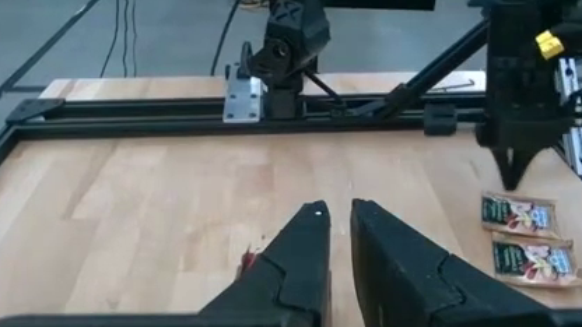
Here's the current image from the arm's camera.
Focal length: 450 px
### From the camera, how far is the point at (38,49)?
113.6 inches

### How far from the camera would you say the point at (80,231) is?
18.8 inches

### Which of the point at (146,31) or the point at (470,211) is the shorter distance from the camera?
the point at (470,211)

### Camera distance of the point at (192,203)?
20.2 inches

### Estimate the camera's range to the point at (231,253).
17.9 inches

